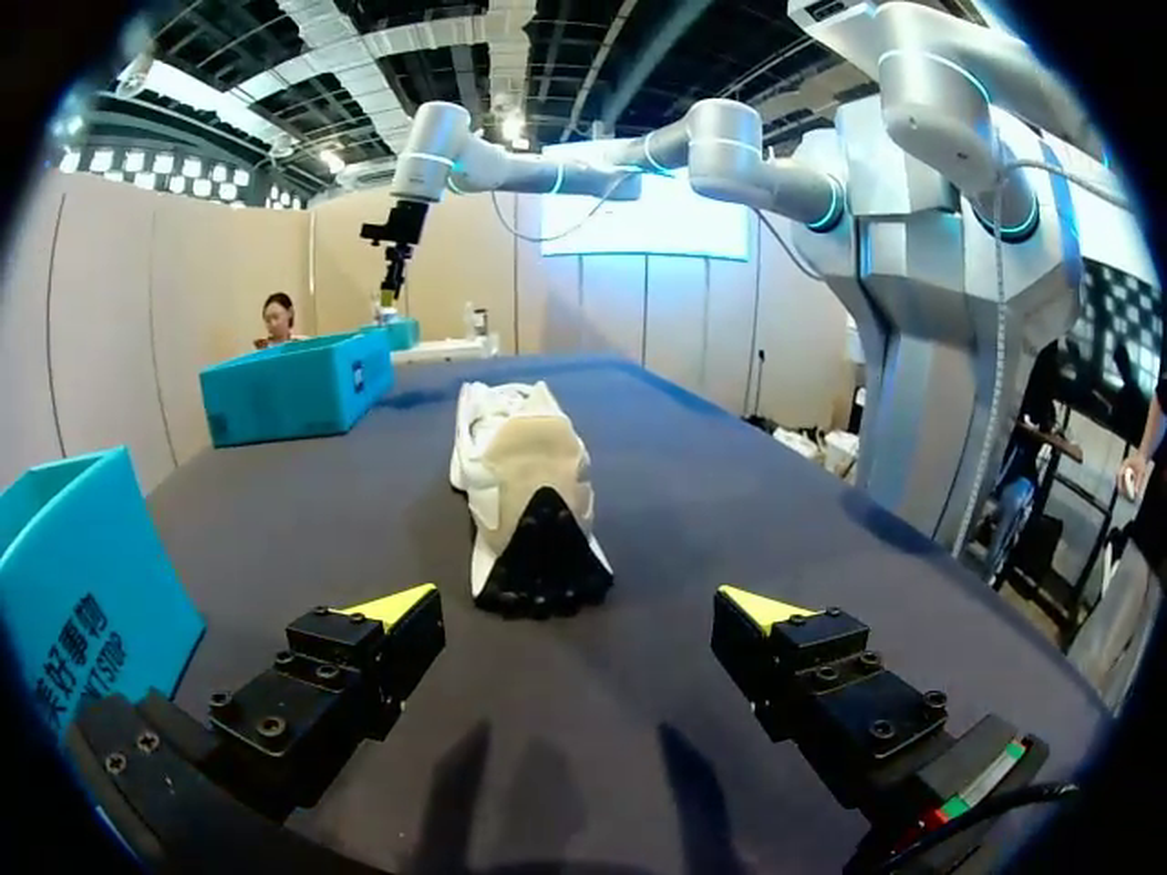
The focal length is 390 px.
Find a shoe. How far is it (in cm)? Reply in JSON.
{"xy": [520, 485], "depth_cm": 20.2}
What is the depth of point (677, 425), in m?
0.570
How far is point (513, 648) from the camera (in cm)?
19.9
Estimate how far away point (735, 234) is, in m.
1.543
